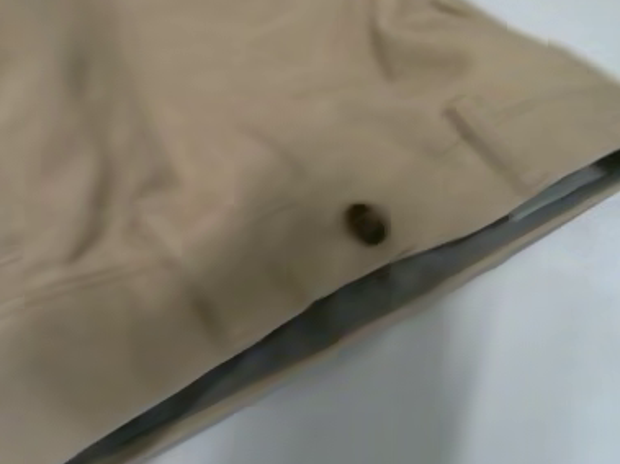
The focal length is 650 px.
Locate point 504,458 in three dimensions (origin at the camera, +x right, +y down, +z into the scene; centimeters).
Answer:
(5.9, 6.9, 21.4)

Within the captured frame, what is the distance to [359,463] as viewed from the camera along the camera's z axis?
206 mm

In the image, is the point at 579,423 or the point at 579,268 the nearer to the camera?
the point at 579,423

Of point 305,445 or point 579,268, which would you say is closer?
point 305,445

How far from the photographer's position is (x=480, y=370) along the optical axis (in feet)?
0.781

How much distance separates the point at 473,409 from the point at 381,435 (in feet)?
0.110

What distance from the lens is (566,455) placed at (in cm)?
22.0

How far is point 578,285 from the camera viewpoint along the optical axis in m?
0.280

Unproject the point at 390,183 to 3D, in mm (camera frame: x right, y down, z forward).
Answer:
(36, -23, 303)

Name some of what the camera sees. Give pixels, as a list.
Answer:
- cloth (203, 147)
- garment (283, 162)

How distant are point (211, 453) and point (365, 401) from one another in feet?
0.176

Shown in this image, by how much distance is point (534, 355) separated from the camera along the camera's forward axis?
24.8 cm

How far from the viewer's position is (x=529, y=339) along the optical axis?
253 millimetres

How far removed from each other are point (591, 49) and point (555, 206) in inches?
7.89

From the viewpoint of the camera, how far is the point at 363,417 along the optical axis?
0.218m

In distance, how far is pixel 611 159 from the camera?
1.158ft
